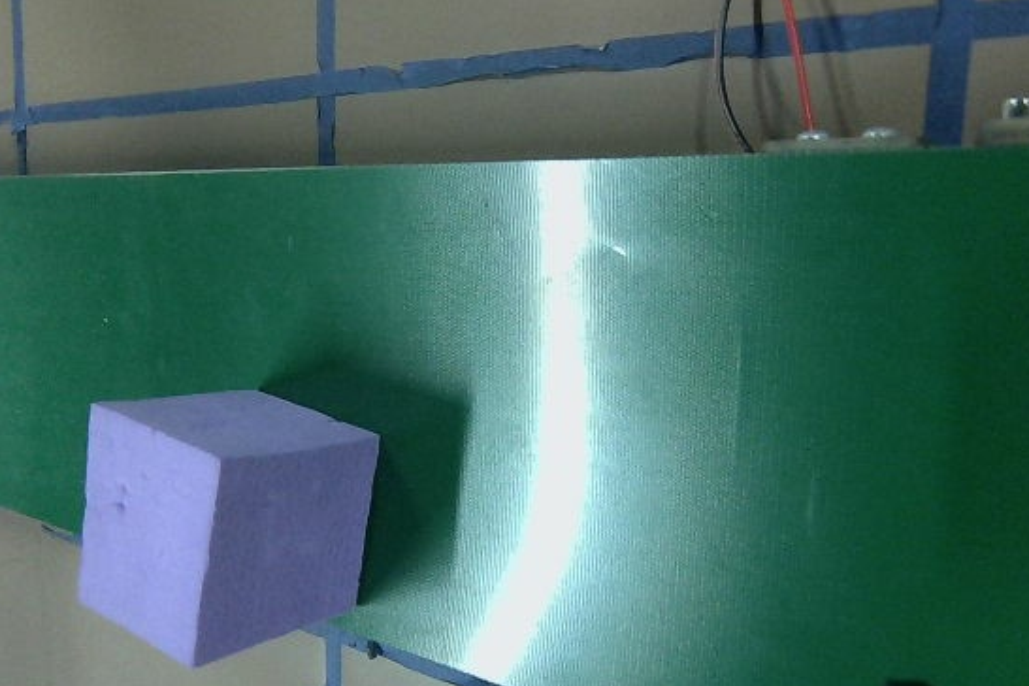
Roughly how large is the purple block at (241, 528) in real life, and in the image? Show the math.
Real span ≈ 7.8 cm
Endpoints: (85, 519), (361, 536)
Span in pixels = √((361 − 85)² + (536 − 519)²) = 277 px
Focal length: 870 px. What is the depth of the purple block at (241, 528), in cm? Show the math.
Depth = focal length × real span ÷ span in pixels = 870 × 7.8 ÷ 277 = 24.5 cm
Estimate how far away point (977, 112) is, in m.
0.233
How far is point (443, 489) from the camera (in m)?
0.257
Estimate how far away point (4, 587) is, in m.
0.571
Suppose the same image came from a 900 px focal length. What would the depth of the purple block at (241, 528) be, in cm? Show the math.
Depth = focal length × real span ÷ span in pixels = 900 × 7.8 ÷ 277 = 25.3 cm
